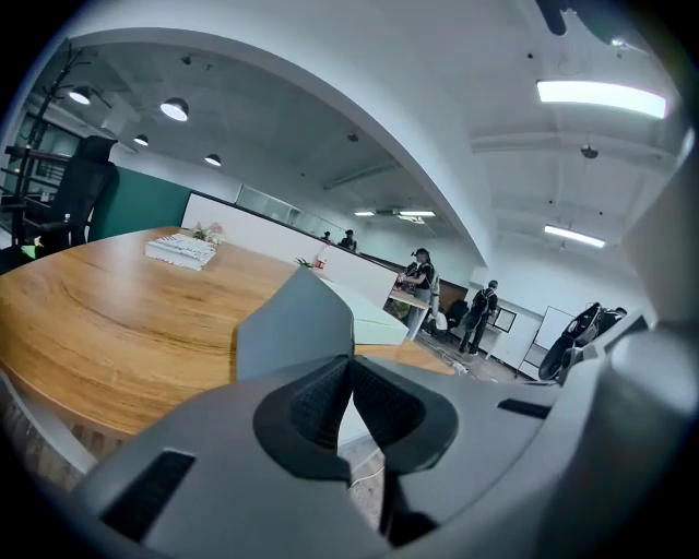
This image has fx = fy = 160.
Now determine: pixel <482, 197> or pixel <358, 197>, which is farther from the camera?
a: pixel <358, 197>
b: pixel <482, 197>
a
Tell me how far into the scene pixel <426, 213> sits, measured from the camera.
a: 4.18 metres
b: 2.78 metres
a
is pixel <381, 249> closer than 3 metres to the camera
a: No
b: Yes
a
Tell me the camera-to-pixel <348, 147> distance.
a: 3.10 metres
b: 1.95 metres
a
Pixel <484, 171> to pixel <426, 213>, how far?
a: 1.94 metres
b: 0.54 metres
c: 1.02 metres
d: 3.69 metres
a
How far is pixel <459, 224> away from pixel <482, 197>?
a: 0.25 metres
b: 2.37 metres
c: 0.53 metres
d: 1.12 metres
d
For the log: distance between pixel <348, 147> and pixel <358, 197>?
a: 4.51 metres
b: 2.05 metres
b
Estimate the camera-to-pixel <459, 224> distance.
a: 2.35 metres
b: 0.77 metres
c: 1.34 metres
a
